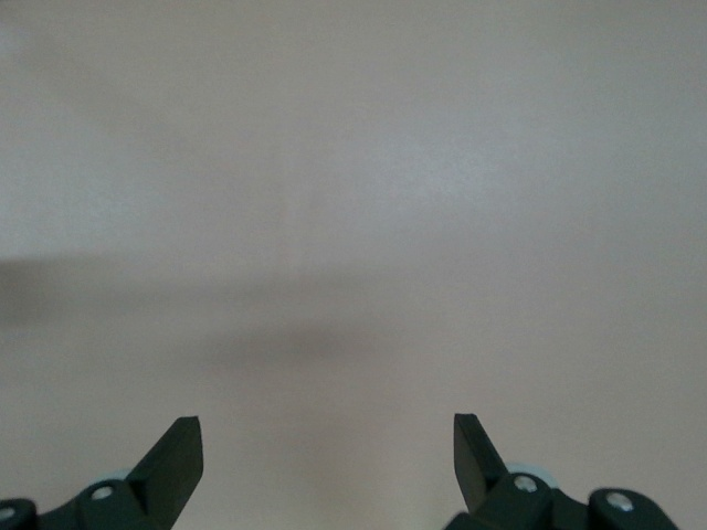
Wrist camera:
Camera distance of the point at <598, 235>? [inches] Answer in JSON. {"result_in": 24}
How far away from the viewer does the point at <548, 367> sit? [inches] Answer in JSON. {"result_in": 25}
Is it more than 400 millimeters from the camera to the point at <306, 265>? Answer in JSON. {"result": true}
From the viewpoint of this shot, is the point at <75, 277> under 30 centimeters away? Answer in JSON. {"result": false}
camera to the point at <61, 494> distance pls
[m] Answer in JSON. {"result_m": 0.71}
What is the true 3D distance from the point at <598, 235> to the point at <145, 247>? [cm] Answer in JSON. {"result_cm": 67}
